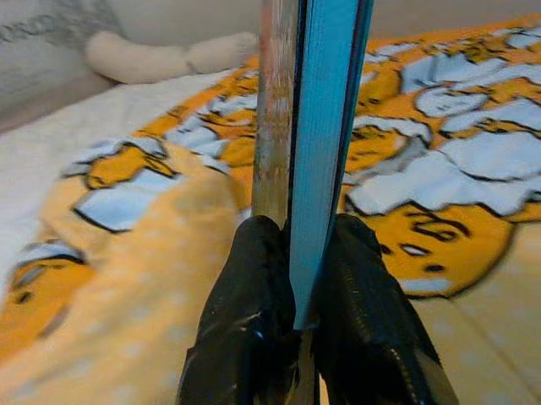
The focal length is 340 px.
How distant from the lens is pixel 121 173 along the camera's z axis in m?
0.401

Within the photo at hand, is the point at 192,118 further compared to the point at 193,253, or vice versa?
the point at 192,118

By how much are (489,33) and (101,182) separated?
94.7 cm

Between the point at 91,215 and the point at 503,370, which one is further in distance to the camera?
the point at 91,215

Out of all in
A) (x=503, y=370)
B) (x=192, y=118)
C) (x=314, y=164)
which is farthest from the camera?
(x=192, y=118)

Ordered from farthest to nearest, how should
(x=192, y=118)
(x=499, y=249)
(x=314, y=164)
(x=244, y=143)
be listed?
(x=192, y=118), (x=244, y=143), (x=499, y=249), (x=314, y=164)

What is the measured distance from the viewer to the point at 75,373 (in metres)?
0.186

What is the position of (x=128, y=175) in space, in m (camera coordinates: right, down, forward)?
(-0.163, -0.026, 0.398)

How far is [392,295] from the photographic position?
0.064 m

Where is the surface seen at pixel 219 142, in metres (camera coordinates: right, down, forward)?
(-0.079, -0.089, 0.543)

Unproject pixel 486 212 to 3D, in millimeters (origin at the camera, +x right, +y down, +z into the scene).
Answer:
(188, 12, 296)

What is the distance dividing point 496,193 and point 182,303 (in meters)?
0.289

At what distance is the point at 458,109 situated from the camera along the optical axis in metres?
0.503

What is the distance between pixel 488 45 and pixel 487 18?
30.2 cm

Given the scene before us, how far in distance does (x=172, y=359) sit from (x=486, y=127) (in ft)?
1.441

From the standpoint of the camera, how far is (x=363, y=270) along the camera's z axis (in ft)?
0.223

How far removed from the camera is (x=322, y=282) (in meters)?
0.075

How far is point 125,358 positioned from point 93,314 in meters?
0.039

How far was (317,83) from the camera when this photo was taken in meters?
0.066

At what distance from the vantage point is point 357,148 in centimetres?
46.7

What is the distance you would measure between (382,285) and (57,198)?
39.8 cm

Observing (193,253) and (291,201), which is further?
(193,253)

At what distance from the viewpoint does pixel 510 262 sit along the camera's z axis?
247 mm
